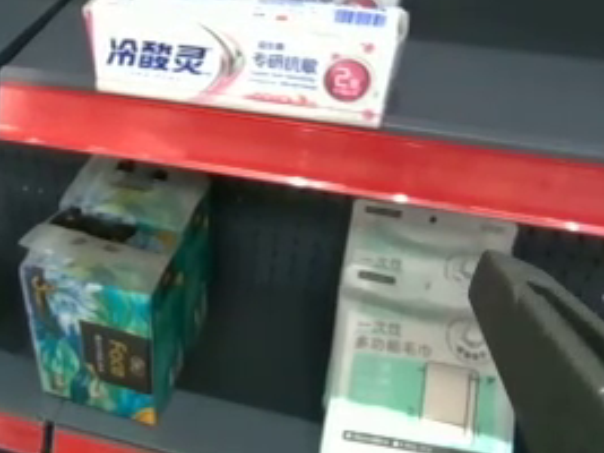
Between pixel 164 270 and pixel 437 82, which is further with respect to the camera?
pixel 164 270

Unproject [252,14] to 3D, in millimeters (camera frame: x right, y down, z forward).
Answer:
(-32, -127, 467)

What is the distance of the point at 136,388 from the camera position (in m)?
0.71

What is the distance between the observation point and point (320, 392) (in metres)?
0.81

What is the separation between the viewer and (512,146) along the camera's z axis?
0.48 meters

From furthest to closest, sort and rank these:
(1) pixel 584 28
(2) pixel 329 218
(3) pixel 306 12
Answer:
(2) pixel 329 218 → (1) pixel 584 28 → (3) pixel 306 12

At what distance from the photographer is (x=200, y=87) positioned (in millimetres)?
488

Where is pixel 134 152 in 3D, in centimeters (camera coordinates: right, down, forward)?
(-11.3, -5.0, 50.0)

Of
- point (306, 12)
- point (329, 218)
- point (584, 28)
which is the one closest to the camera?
point (306, 12)

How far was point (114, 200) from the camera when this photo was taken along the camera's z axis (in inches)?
27.95

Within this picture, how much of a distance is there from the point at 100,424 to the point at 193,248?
0.20 meters

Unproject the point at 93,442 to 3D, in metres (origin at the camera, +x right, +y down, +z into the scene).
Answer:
(-0.208, 0.217, 0.713)

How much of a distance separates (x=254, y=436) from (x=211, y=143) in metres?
0.37

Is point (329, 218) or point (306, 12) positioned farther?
point (329, 218)

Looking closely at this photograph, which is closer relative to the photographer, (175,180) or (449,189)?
(449,189)

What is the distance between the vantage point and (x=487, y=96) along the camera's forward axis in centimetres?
53.5

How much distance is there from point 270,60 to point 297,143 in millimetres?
55

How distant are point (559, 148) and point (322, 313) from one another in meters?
0.47

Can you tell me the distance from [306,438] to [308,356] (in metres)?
0.12

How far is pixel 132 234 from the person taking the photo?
679mm

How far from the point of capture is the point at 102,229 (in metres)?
0.68

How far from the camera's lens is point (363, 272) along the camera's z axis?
80.5 centimetres

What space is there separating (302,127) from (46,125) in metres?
0.17
